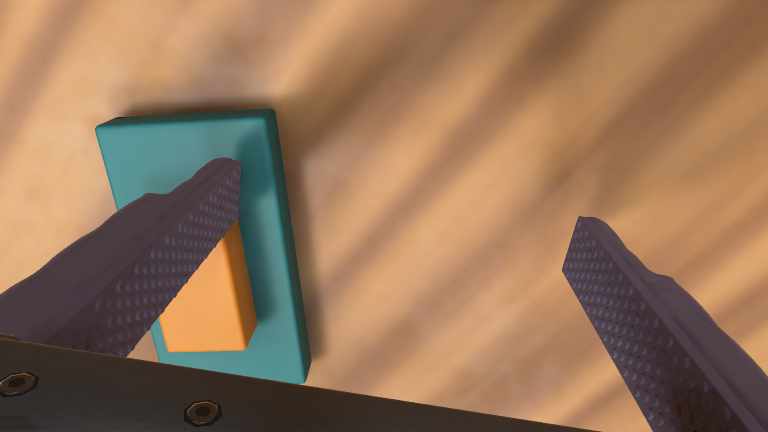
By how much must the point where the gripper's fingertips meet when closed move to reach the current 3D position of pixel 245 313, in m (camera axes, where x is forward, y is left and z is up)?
(0.020, 0.067, -0.041)

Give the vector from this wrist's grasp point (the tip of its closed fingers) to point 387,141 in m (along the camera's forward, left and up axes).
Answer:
(0.020, 0.007, 0.032)

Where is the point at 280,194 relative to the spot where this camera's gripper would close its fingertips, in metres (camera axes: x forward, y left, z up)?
(0.017, 0.052, 0.009)

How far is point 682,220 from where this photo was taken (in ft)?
0.771

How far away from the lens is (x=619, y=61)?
0.691 feet

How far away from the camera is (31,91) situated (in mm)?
227

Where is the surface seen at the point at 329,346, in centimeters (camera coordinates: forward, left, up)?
(27.0, 2.7, -6.6)

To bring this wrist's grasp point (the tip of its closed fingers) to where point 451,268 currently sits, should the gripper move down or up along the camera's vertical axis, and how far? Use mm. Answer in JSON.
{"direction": "down", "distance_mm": 24}

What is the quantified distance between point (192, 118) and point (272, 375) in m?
0.125

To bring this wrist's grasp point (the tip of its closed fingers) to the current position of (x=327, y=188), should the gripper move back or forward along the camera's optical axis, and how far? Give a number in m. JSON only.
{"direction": "forward", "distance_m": 0.029}

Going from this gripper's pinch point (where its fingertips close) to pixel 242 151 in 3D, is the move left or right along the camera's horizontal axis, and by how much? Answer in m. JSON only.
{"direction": "left", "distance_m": 0.064}

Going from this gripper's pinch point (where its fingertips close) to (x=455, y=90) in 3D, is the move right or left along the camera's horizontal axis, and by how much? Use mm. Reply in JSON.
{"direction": "right", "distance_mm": 21}

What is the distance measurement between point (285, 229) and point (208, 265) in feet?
0.117

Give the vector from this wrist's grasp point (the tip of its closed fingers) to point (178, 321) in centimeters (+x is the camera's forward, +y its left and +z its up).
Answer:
(1.5, 9.3, -4.3)

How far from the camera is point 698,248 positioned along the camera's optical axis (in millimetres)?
240

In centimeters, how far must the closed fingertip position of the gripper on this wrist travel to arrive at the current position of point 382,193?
3.2

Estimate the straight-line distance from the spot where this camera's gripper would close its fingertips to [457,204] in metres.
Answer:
0.038

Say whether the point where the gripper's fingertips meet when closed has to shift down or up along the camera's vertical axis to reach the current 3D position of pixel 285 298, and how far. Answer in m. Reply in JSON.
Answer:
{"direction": "down", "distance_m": 0.036}

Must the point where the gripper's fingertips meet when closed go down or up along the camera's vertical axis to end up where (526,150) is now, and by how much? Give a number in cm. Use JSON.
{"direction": "up", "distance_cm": 2.8}

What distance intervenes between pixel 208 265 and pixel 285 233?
0.035m
